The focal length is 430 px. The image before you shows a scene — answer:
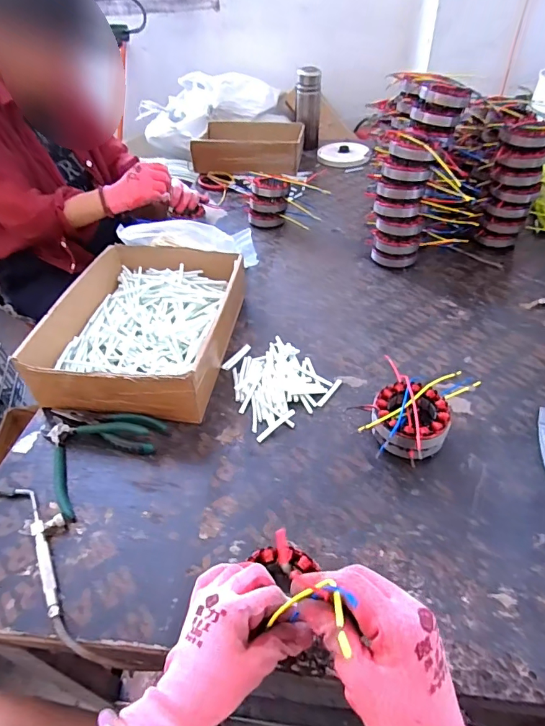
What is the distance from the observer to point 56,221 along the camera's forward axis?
88.2 cm

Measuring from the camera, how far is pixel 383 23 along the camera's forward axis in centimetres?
167.8

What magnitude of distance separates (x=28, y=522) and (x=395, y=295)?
2.172 ft

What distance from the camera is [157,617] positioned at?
400mm

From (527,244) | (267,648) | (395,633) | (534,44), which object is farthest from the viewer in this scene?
(534,44)

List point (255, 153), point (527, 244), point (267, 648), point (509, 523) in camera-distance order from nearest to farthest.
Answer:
point (267, 648)
point (509, 523)
point (527, 244)
point (255, 153)

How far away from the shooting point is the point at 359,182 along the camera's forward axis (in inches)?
44.89

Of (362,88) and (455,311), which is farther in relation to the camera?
(362,88)

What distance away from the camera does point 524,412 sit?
0.571m

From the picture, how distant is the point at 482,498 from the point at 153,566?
0.364 metres

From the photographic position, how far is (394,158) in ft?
2.504

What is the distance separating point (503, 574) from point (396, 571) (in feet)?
0.338

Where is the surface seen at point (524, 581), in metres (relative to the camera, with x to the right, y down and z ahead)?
(0.244, 0.211, 0.415)

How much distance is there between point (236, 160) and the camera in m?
1.183

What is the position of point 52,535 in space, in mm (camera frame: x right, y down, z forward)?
(-235, 184, 457)

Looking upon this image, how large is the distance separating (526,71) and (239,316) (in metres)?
1.395

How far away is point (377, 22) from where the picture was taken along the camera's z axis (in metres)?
1.673

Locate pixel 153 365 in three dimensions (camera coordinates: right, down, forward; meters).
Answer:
(-0.174, 0.004, 0.624)

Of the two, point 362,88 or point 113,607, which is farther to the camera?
point 362,88

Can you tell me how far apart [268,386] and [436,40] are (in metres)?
1.279

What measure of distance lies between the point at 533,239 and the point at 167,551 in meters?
0.931

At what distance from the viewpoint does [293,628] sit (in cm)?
33.8

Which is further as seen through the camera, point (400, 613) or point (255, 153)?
point (255, 153)
